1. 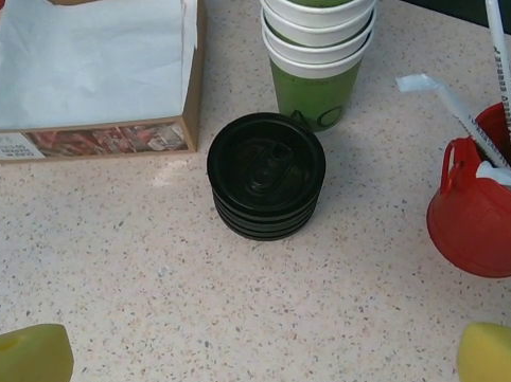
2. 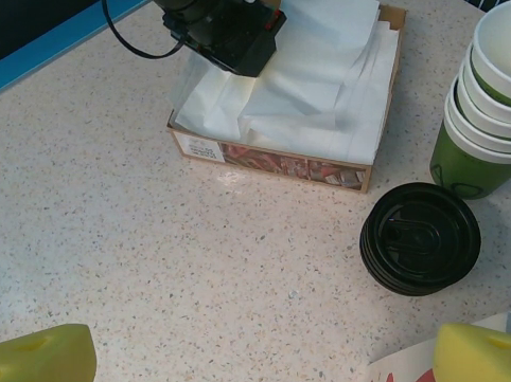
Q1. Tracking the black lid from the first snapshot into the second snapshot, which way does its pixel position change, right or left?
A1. right

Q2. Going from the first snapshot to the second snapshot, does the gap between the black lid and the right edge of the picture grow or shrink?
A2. shrink

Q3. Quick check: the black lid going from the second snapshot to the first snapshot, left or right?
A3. left

